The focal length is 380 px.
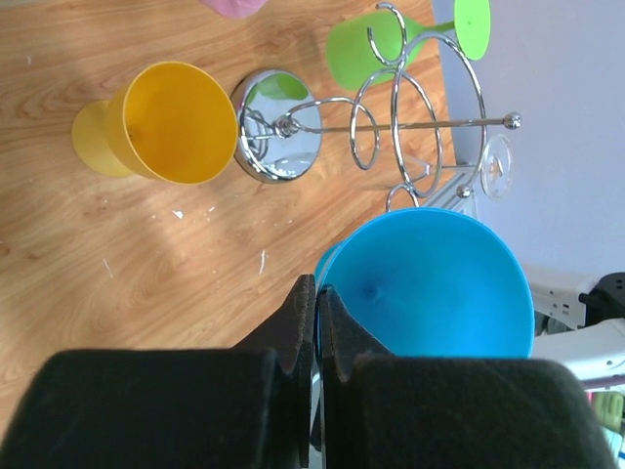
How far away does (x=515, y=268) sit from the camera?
0.141 metres

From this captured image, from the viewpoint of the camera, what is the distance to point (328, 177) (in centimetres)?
59.8

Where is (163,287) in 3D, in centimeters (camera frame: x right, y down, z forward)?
(-17.9, 5.8, 43.9)

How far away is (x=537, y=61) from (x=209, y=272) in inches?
27.48

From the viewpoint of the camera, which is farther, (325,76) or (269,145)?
(325,76)

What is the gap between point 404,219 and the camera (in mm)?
150

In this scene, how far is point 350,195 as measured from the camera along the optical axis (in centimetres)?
63.9

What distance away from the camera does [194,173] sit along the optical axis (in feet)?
0.974

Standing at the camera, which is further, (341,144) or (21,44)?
(341,144)

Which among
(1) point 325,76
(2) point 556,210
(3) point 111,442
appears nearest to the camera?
(3) point 111,442

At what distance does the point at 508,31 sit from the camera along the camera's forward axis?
2.328 ft

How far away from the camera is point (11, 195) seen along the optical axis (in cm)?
33.3

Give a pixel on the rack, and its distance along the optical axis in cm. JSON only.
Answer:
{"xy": [278, 137], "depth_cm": 49.8}

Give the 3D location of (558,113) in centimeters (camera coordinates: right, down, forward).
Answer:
(46.0, -23.8, 72.4)

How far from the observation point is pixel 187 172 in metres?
0.299

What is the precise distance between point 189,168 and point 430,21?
2.103 ft

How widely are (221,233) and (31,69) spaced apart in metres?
0.244

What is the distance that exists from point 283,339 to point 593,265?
3.139 feet
